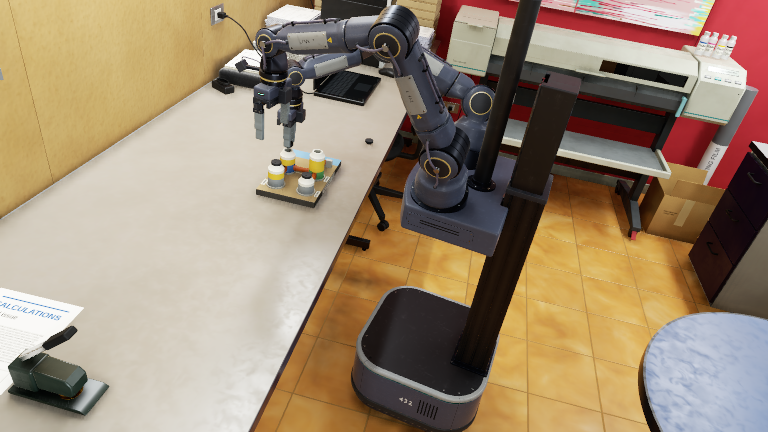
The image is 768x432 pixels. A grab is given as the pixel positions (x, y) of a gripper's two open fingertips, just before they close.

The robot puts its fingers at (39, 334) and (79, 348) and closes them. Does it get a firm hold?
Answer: Yes

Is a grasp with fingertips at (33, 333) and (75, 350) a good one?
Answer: Yes

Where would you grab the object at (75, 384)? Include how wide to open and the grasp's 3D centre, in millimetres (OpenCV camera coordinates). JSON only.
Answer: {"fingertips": [[30, 336], [85, 338]], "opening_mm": 90, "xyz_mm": [-573, 214, 936]}

